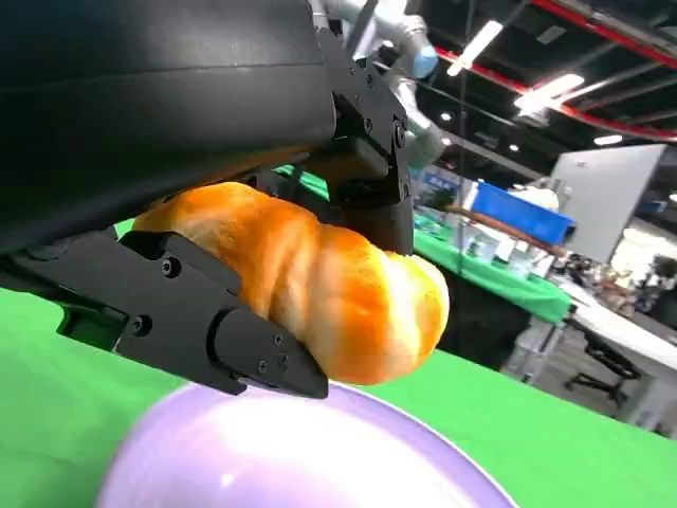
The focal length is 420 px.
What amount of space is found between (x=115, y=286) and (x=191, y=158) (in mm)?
29

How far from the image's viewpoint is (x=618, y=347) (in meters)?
0.95

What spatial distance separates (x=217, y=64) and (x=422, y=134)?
60.98 inches

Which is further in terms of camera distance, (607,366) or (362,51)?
(607,366)

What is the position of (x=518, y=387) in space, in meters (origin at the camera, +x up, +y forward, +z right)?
(-0.155, 0.484, 0.204)

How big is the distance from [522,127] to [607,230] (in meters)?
5.17

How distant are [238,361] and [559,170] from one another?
171.2 cm

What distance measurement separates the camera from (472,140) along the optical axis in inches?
230.25

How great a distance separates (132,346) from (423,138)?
156.2 centimetres

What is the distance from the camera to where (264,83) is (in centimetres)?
7.4

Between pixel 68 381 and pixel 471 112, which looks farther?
pixel 471 112

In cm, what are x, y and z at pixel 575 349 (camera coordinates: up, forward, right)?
(-93.2, 406.9, 227.9)

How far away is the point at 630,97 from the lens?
5.25 m

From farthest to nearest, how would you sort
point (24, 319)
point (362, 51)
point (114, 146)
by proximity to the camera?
1. point (362, 51)
2. point (24, 319)
3. point (114, 146)

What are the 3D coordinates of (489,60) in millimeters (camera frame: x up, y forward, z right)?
(2641, 5592, 1958)

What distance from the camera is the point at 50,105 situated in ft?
0.17

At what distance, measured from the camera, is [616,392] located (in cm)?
286.8

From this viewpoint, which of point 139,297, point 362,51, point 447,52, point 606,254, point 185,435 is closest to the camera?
point 139,297

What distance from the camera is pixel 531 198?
3.365 feet

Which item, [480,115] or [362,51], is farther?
[480,115]

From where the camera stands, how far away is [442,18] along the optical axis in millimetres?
5364

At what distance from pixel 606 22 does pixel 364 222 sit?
5.18m

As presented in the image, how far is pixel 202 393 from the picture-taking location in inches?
8.18
